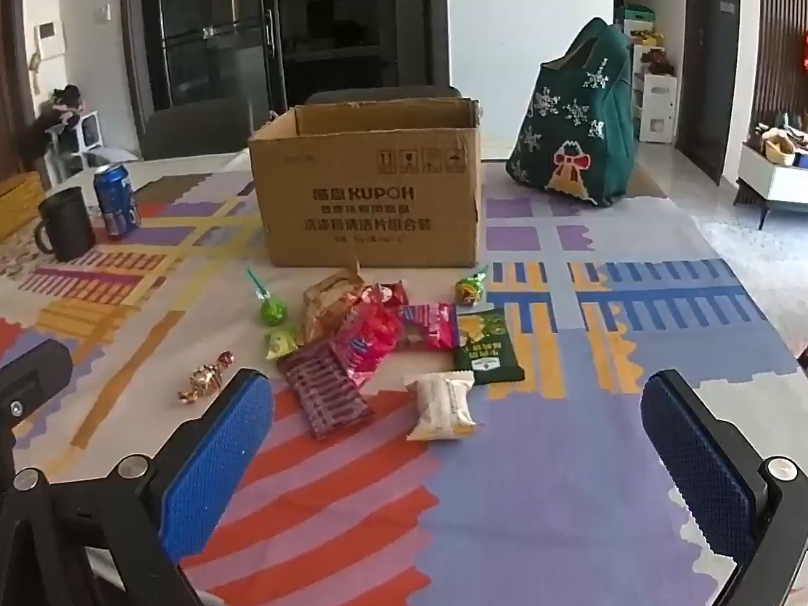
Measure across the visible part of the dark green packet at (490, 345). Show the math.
Real size ≈ 4.4 cm
Endpoints: (454, 351), (511, 343)
Size in the image = √((511 − 454)² + (351 − 343)²) = 58 px
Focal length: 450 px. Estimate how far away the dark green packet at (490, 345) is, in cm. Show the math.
Depth = focal length × real size / size in the image = 450 × 4.4 / 58 = 34.1 cm
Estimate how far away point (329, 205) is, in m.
0.43
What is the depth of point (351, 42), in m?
3.46
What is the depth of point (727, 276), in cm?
42.4
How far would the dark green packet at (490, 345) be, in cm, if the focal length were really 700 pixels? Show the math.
Depth = focal length × real size / size in the image = 700 × 4.4 / 58 = 53.1 cm
